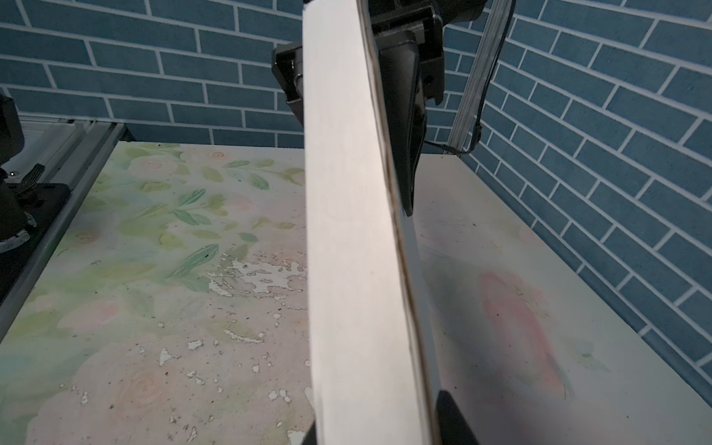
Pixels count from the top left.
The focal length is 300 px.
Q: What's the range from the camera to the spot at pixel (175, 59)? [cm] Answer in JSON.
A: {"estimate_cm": 57.0}
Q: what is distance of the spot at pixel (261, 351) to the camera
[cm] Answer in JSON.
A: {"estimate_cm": 30.4}
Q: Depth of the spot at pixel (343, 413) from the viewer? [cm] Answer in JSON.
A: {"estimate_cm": 6.3}
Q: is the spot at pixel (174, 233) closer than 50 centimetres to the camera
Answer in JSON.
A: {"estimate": true}
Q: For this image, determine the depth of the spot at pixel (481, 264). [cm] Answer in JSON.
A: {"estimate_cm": 45.5}
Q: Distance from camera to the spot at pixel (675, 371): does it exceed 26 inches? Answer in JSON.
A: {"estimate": false}
